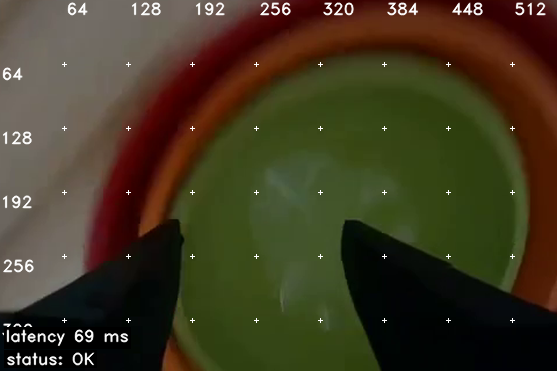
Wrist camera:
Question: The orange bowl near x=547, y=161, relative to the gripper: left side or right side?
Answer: Right

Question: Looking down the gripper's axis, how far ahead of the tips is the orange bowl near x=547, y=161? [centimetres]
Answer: About 8.6 cm

